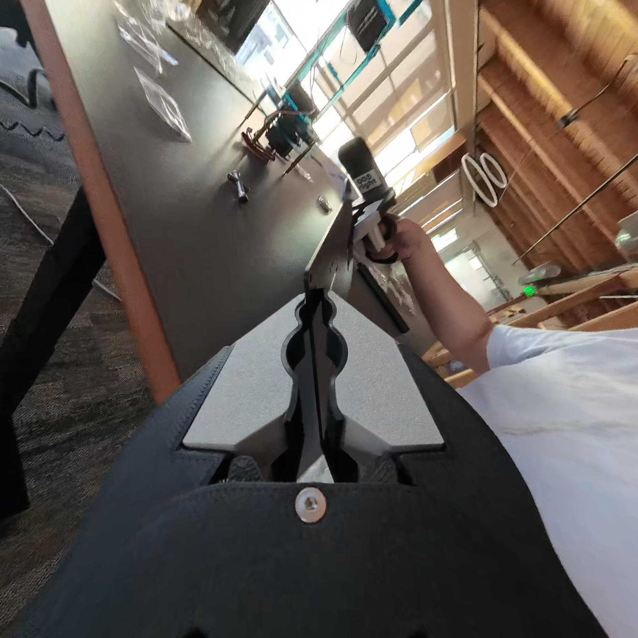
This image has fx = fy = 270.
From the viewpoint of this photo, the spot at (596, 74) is 2.99 meters away.
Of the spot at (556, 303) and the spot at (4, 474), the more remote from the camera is the spot at (556, 303).
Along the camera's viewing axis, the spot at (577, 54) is 3.05 meters out.
